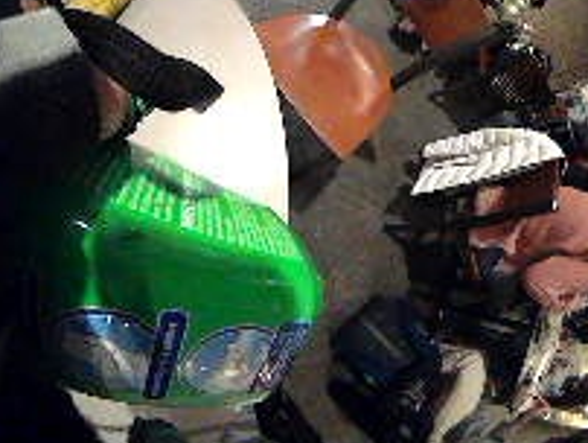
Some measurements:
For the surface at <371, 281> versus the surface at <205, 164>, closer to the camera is the surface at <205, 164>.
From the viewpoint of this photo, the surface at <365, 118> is 53.2 cm away.
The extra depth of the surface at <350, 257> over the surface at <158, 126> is 87.9 cm.
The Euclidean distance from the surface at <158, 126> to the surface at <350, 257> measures 99.2 cm.
